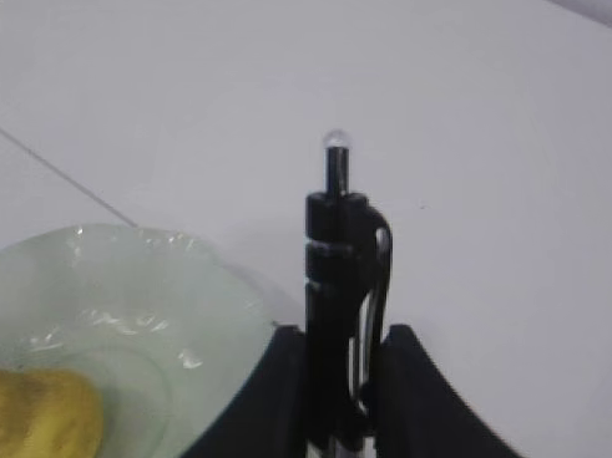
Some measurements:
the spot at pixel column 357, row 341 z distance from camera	10.7 centimetres
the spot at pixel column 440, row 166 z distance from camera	56.2 centimetres
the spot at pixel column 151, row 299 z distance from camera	43.3 centimetres
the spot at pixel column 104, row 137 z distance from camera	56.2 centimetres
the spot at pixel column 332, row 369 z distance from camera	10.8 centimetres
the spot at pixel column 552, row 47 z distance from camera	69.4 centimetres
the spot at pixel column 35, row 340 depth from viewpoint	42.2 centimetres
